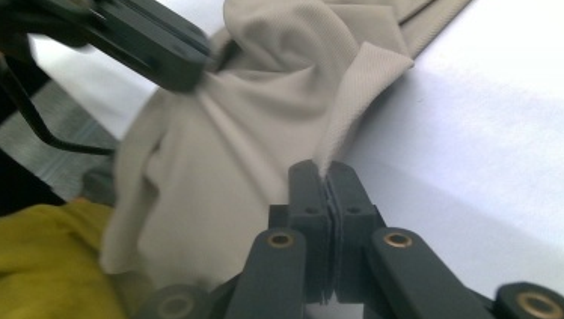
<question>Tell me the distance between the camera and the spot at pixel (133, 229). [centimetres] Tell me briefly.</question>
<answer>About 16.3 cm from the camera.</answer>
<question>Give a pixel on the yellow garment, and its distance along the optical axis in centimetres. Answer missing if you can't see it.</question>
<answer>(38, 273), 24.9 cm</answer>
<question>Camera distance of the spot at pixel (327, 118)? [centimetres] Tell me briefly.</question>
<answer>That's 13.9 cm.</answer>
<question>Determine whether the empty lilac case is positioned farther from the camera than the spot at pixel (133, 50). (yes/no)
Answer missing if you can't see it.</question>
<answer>missing</answer>
